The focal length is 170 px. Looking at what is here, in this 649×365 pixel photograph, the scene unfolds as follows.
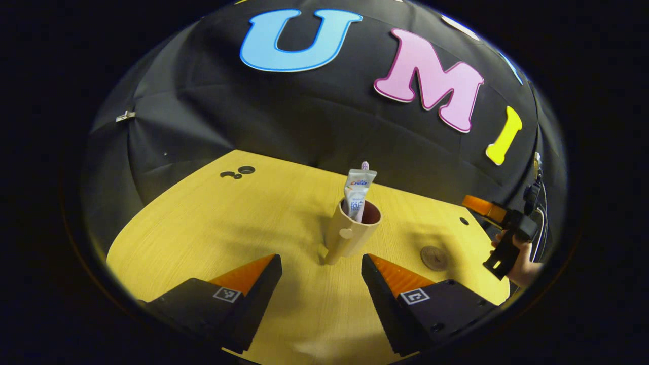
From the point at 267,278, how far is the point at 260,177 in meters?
0.364

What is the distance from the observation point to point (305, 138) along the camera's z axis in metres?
0.474

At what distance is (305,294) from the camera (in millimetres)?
184

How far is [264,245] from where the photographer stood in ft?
0.807

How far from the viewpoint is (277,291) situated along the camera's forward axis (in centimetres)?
17.8

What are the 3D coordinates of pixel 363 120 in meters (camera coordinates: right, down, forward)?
(0.109, -0.207, 0.403)

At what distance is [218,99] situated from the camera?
0.377 meters

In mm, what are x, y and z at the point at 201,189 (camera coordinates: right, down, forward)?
(-293, 8, 308)

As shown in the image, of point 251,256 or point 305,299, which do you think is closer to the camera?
point 305,299

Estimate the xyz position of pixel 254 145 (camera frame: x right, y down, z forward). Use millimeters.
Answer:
(-241, -164, 512)

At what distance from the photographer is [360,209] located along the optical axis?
0.855 feet

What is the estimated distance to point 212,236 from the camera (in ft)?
0.726

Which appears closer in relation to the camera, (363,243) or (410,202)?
(363,243)

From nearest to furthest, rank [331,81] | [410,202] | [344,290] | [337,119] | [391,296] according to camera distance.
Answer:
[391,296] → [344,290] → [331,81] → [337,119] → [410,202]

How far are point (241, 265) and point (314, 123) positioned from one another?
0.427 m

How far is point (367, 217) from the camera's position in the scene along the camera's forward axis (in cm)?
28.6

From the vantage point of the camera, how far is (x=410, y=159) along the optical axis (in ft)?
1.505

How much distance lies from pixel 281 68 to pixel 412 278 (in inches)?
20.45

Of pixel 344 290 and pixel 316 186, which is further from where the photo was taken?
pixel 316 186

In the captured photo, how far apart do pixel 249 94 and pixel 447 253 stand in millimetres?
763

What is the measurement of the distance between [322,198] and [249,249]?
0.757 ft

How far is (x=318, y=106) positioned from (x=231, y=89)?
29.2 centimetres

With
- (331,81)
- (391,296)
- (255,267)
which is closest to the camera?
(391,296)
